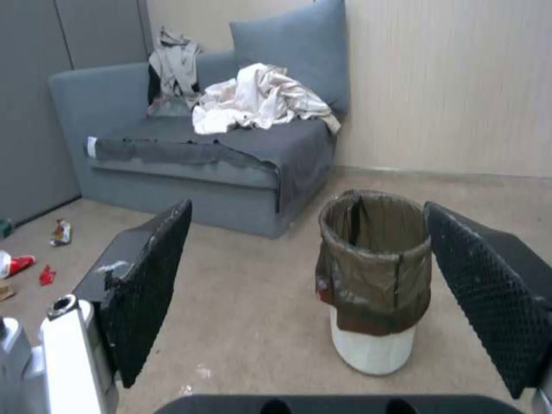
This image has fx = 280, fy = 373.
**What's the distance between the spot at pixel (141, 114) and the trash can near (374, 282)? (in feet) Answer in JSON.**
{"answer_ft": 6.0}

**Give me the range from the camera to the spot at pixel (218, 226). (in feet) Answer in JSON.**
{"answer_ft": 4.1}

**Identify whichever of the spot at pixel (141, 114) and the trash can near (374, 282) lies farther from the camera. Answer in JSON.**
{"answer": "spot at pixel (141, 114)"}

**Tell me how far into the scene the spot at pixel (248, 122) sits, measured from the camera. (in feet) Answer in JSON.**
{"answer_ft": 4.3}

